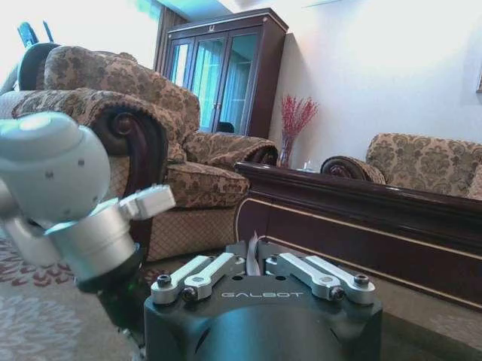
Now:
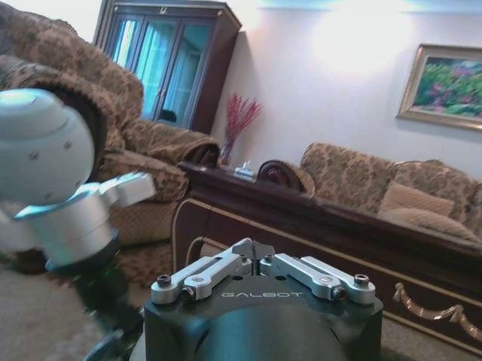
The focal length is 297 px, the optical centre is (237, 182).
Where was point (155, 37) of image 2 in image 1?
[207, 55]
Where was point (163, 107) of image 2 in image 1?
[220, 120]
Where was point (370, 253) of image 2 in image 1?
[458, 238]
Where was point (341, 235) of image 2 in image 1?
[418, 220]
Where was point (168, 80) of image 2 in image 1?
[222, 93]
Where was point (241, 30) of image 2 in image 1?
[288, 32]
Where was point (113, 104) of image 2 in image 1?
[173, 121]
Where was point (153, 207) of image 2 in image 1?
[218, 213]
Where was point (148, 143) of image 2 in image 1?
[208, 153]
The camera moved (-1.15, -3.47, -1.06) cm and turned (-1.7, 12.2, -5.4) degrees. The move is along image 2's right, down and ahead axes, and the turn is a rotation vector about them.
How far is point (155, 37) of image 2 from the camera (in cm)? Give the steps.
Same point in image 1: (207, 55)
Lens distortion: small
Without the rotation = (207, 55) rotated by (1.7, -12.2, 5.4) degrees = (153, 33)
Parallax in y = 33 - 37 = -4 px, too small to triangulate
Depth ≈ 332.9 cm
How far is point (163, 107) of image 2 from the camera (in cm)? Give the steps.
Same point in image 1: (220, 120)
Lens distortion: small
Without the rotation = (220, 120) rotated by (1.7, -12.2, 5.4) degrees = (161, 104)
Parallax in y = 104 - 107 = -3 px, too small to triangulate
Depth ≈ 324.6 cm
